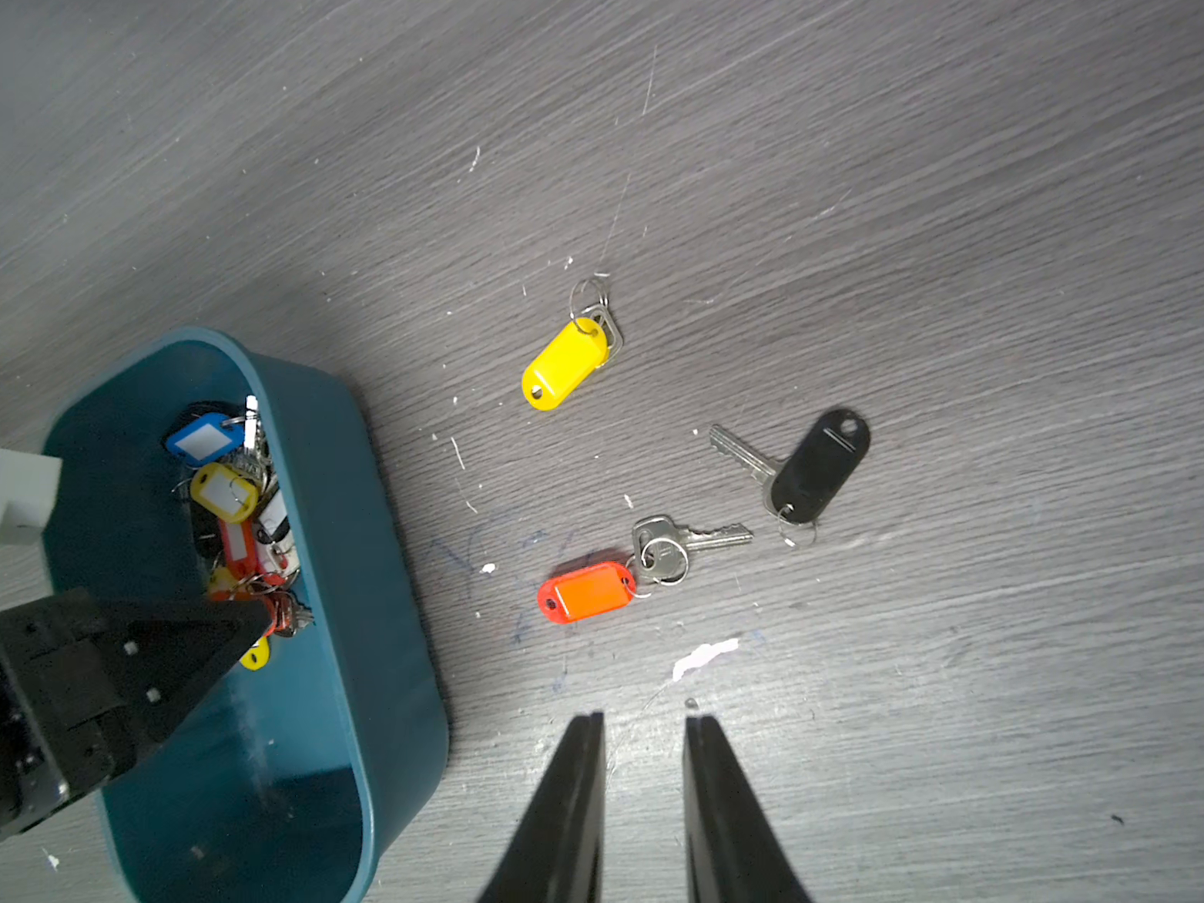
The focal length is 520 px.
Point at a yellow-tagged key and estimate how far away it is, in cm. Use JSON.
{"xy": [575, 355], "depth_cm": 23.7}
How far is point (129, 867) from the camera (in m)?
0.239
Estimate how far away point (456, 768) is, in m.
0.274
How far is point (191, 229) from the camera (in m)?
0.329
